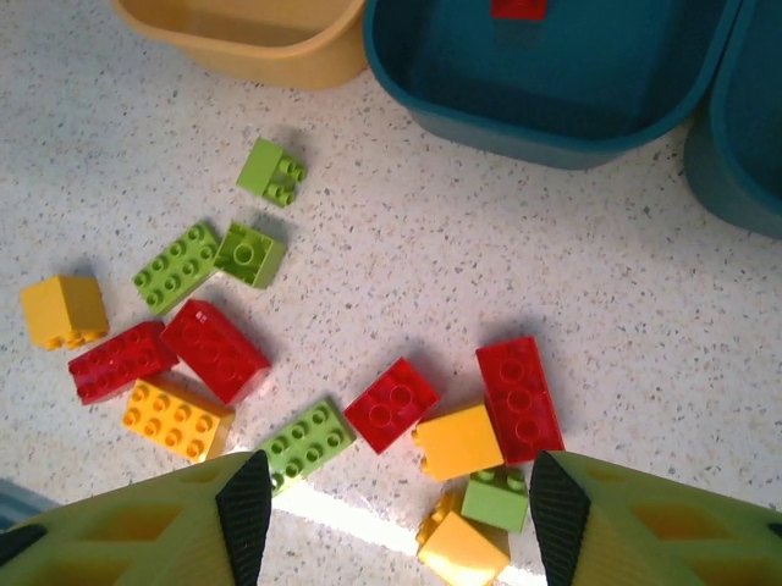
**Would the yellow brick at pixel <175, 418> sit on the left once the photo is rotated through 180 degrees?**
No.

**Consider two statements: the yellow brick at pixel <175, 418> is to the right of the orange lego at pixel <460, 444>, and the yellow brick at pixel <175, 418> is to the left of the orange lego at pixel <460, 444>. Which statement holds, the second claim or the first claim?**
The second claim.

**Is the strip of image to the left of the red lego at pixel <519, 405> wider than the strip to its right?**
Yes.

